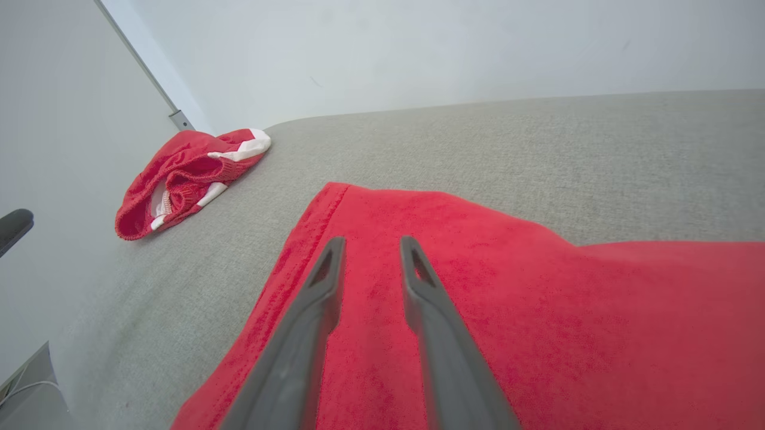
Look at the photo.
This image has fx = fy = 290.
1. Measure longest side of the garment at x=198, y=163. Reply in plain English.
The actual length of the garment at x=198, y=163 is close to 21.2 cm.
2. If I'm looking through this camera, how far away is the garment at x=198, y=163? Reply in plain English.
From the viewpoint of this photo, the garment at x=198, y=163 is 35.0 cm away.
